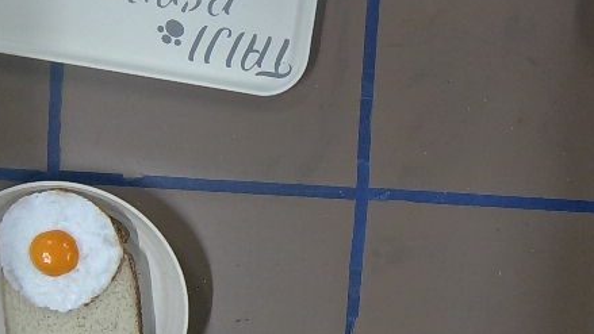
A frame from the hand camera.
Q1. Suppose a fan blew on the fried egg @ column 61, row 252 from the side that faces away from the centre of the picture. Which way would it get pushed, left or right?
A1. right

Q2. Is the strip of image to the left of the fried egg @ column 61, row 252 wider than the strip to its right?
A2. no

